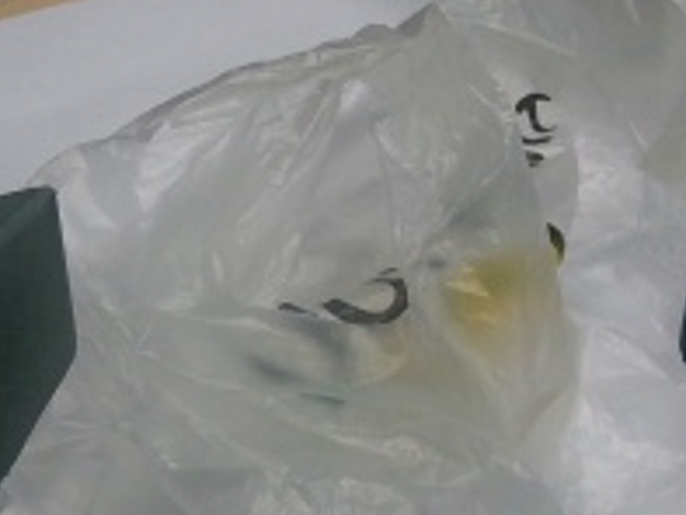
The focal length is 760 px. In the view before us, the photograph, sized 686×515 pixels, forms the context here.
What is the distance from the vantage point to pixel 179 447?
0.461ft

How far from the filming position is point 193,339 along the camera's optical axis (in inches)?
5.96

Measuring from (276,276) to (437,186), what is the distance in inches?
2.00

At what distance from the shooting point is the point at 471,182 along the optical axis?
0.677 ft

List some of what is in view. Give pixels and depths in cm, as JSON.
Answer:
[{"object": "bag", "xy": [377, 266], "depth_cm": 20.2}]

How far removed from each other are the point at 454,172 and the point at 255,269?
60 mm

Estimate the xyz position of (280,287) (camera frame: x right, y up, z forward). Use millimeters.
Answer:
(-16, -7, 193)

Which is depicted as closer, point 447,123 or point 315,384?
point 315,384

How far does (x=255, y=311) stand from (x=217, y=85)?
0.198ft

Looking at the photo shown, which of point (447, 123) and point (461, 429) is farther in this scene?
point (447, 123)

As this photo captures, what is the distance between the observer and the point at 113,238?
6.80 inches

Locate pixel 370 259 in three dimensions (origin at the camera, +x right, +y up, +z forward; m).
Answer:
(0.007, 0.000, 0.203)

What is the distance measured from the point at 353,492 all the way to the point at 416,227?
91 millimetres

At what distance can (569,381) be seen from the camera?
0.743ft

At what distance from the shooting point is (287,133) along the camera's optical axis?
7.81 inches

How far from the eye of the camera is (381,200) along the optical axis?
206 millimetres

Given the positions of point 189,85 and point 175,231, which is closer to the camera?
point 175,231

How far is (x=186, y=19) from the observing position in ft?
1.456
